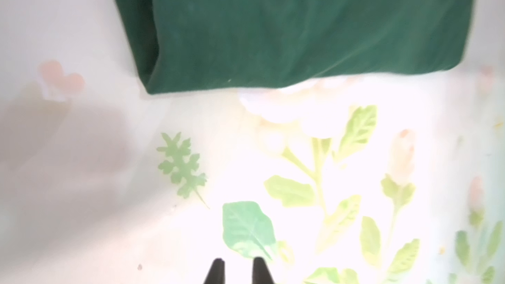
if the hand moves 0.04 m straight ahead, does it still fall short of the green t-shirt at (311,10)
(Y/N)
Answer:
Y.
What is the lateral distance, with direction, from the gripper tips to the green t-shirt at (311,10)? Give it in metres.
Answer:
0.039 m right.
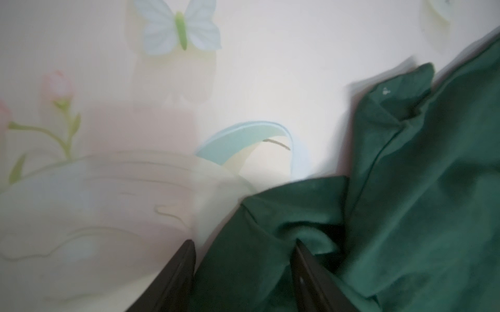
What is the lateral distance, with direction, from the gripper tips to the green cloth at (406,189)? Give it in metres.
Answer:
0.092 m right.
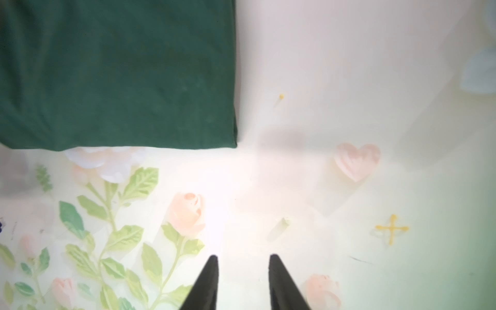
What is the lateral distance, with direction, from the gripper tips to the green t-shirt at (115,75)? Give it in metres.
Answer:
0.136 m left.
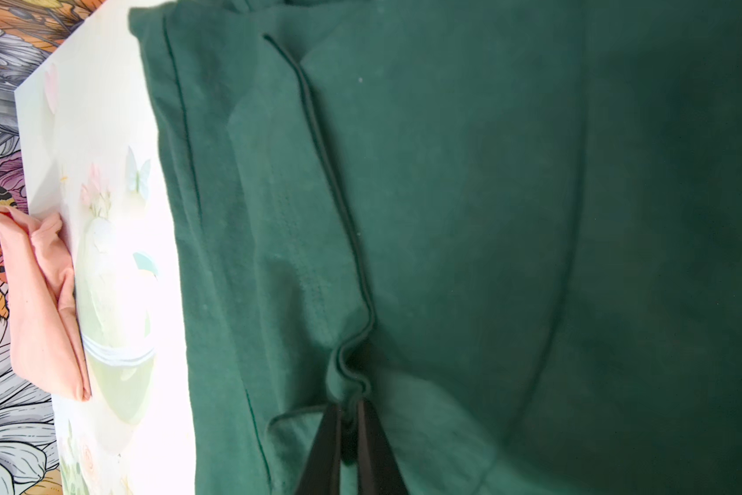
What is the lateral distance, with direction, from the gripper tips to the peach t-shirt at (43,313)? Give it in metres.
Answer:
0.362 m left.
